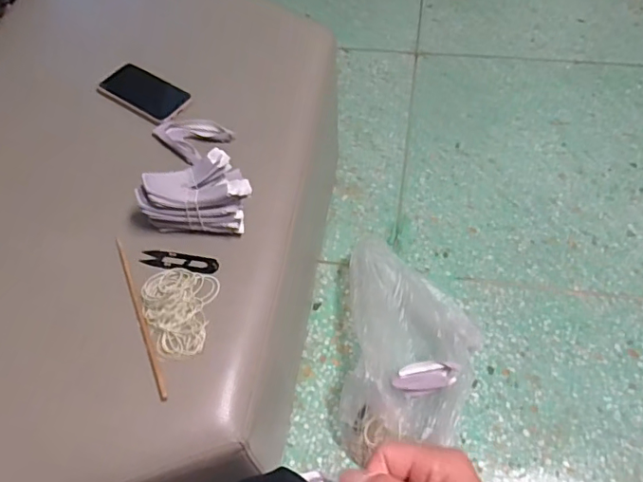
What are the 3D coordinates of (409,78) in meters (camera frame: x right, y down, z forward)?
(0.237, -0.440, 1.426)

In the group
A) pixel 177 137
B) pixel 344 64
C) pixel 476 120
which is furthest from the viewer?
pixel 344 64

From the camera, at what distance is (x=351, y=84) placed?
1416 millimetres

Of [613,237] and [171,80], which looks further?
[613,237]

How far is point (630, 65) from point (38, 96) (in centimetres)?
144.3

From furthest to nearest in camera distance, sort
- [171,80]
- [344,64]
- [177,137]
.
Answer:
[344,64], [171,80], [177,137]

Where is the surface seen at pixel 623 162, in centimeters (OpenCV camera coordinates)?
(70.8, -18.3, 123.5)

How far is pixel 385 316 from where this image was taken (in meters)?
0.936

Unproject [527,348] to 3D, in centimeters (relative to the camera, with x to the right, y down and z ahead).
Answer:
(38.5, 20.1, 98.4)

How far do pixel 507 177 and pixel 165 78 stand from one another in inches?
30.42

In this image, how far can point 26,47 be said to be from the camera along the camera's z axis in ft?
3.000

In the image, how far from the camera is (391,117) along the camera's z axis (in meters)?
1.345

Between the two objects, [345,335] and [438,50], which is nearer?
[345,335]

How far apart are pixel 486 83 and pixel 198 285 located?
1.068 metres

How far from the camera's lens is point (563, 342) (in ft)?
3.260

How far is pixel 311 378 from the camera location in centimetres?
96.1

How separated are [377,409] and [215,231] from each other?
40.4 centimetres

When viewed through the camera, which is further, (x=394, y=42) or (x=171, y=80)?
(x=394, y=42)

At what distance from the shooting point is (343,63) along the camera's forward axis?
1470mm

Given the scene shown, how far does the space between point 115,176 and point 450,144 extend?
76.4 centimetres

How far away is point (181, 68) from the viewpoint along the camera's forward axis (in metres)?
0.947

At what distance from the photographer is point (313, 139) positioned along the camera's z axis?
827 millimetres

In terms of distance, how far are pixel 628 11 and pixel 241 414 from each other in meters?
1.653
